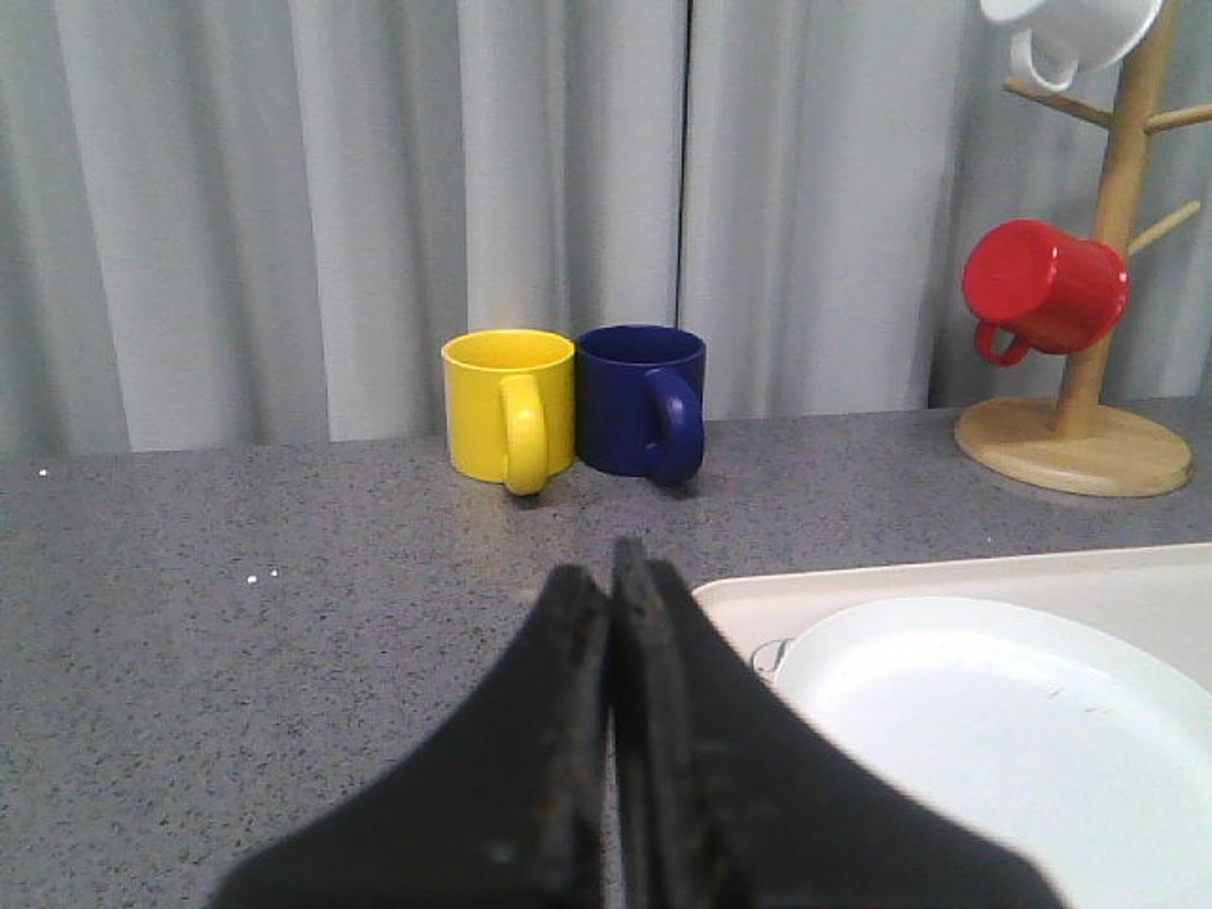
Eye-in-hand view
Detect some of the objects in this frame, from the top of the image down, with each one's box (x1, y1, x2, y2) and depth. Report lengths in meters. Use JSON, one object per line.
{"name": "wooden mug tree", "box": [954, 0, 1212, 496], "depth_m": 0.643}
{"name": "red mug", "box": [962, 220, 1129, 365], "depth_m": 0.548}
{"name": "dark blue mug", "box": [576, 326, 706, 485], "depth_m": 0.595}
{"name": "yellow mug", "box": [441, 330, 574, 494], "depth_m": 0.577}
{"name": "beige tray", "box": [695, 544, 1212, 689], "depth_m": 0.479}
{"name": "white plate", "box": [775, 597, 1212, 909], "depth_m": 0.382}

